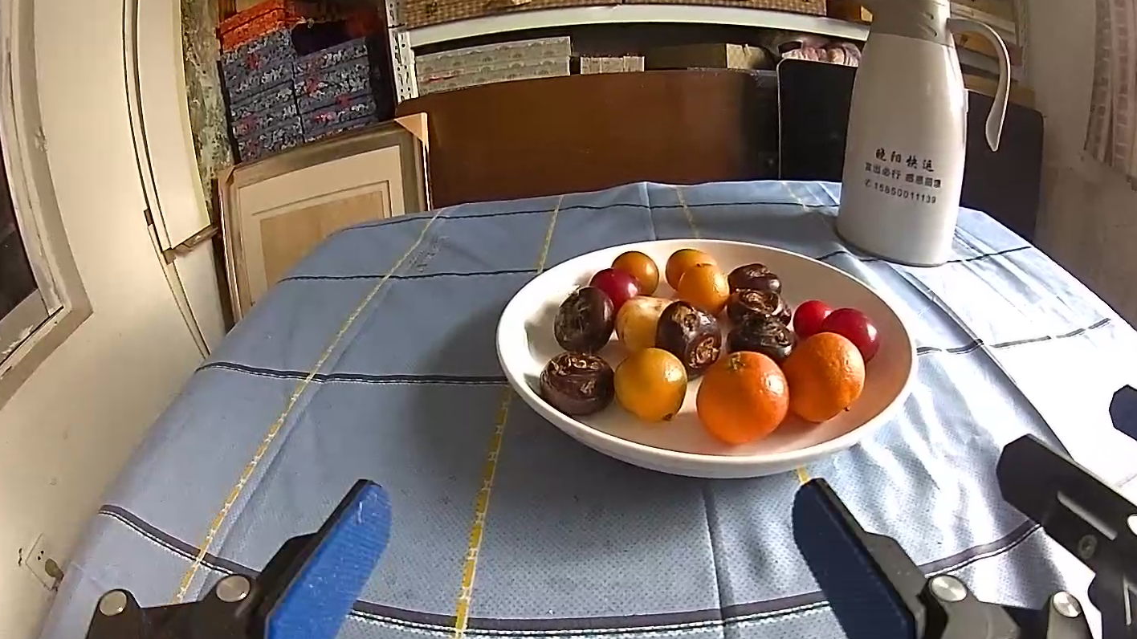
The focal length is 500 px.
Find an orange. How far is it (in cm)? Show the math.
Position in the image: (742, 400)
Endpoints: (699, 415), (785, 380)
Apparent span = √((785 − 699)² + (415 − 380)²) = 93 px
Real span ≈ 4.3 cm
Distance from the camera = focal length × real span / apparent span = 500 × 4.3 / 93 = 23.1 cm
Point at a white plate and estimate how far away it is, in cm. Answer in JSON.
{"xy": [532, 324], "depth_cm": 31.8}
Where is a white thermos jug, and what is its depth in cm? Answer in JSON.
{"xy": [907, 125], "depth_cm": 36.8}
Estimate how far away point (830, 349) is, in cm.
22.1
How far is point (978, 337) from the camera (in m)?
0.307
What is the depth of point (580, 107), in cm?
108.8
